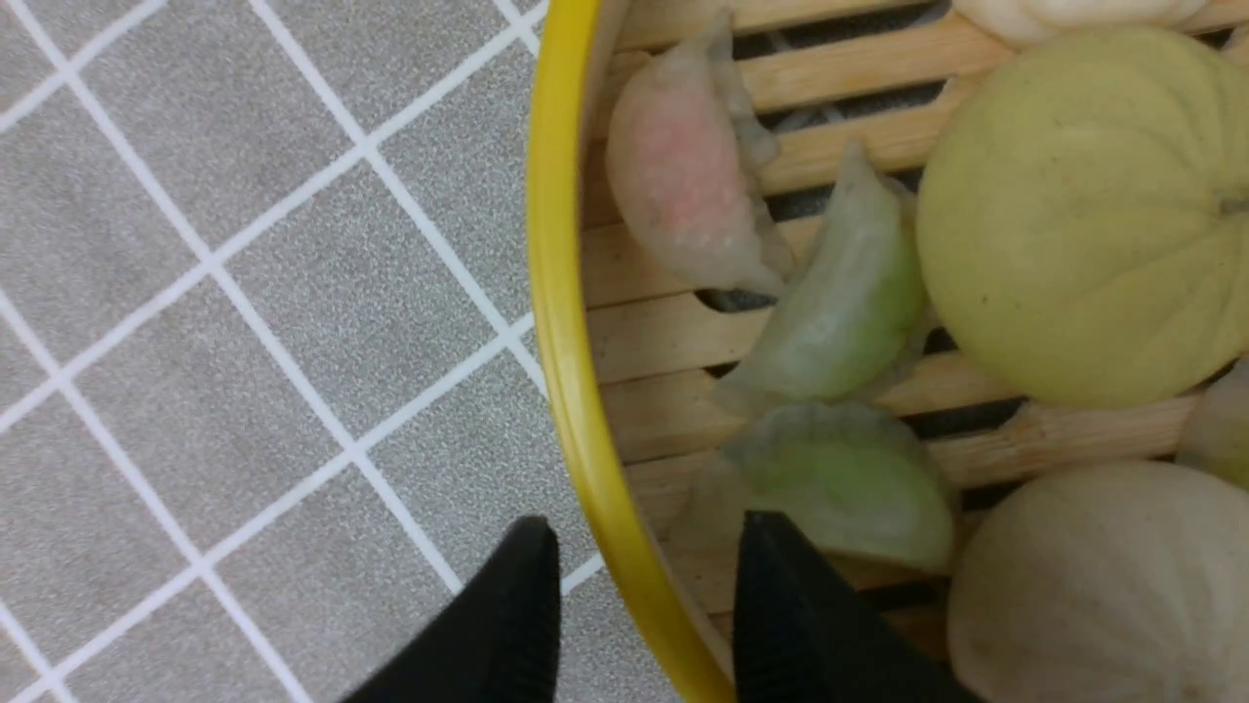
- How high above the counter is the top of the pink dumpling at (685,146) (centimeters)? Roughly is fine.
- It reaches 4 centimetres.
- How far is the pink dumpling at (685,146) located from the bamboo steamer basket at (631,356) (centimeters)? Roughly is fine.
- Close to 4 centimetres.
